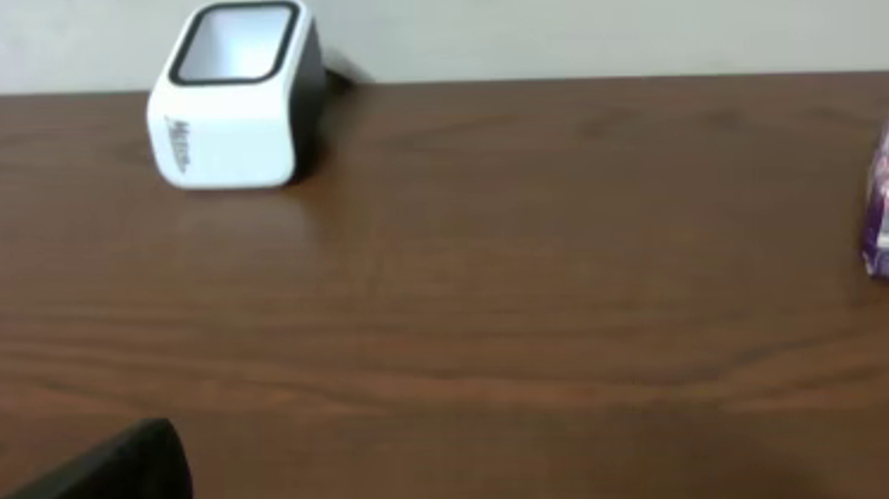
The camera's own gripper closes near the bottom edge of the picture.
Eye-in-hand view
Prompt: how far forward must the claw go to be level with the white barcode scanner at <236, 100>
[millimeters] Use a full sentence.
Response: The fingertips would draw even with the white barcode scanner at <236, 100> after a forward move of 356mm.

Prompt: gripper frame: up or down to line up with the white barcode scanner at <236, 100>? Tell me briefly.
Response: It's down.

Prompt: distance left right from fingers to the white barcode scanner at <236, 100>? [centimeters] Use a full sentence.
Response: The horizontal offset in the image from the tool tip to the white barcode scanner at <236, 100> is 19cm to the left.

